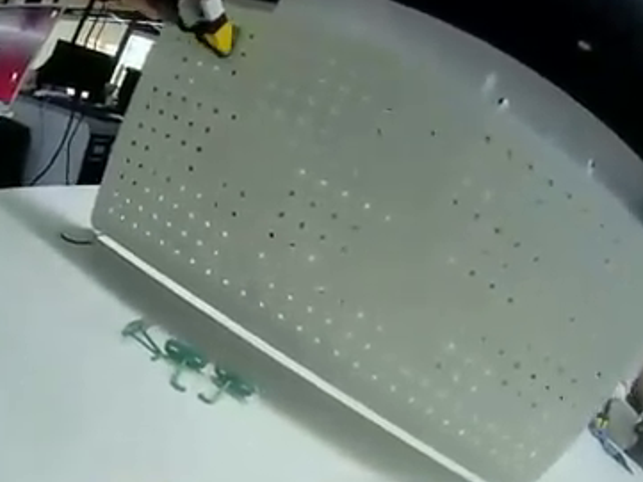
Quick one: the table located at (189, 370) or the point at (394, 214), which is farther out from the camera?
the point at (394, 214)

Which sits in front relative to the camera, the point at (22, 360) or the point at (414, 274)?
the point at (22, 360)

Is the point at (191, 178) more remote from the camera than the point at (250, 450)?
yes

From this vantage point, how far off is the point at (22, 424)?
17.0 centimetres

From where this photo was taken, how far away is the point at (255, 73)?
40.4 centimetres

